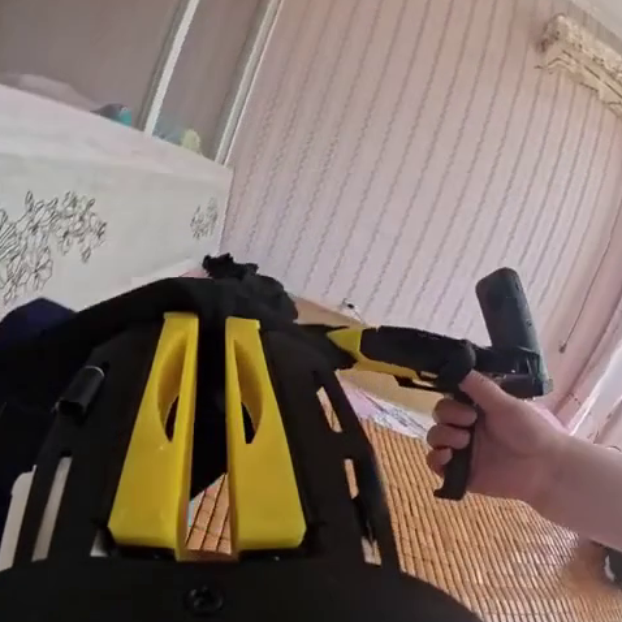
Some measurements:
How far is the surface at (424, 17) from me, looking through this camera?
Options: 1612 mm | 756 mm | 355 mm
1612 mm

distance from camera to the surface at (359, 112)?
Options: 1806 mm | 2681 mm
1806 mm

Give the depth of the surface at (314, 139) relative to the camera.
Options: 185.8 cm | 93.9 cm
185.8 cm

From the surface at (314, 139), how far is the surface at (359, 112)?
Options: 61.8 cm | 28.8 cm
28.8 cm

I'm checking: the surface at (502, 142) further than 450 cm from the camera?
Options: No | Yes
No

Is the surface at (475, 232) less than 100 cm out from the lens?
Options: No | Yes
No

